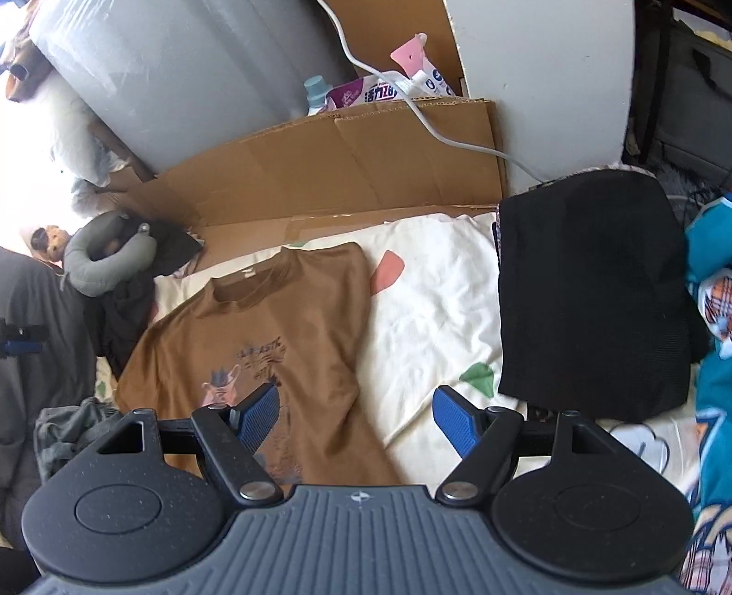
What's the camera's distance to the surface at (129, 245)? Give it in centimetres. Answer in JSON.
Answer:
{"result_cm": 72.2}
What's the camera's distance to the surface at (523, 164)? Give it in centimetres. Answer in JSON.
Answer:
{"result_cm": 44.9}
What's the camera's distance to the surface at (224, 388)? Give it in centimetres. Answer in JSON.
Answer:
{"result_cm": 55.9}
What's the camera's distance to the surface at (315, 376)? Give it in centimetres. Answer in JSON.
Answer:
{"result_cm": 47.5}
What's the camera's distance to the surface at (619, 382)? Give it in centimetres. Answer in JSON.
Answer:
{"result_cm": 30.4}
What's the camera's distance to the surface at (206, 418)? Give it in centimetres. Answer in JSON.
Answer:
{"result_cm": 8.2}
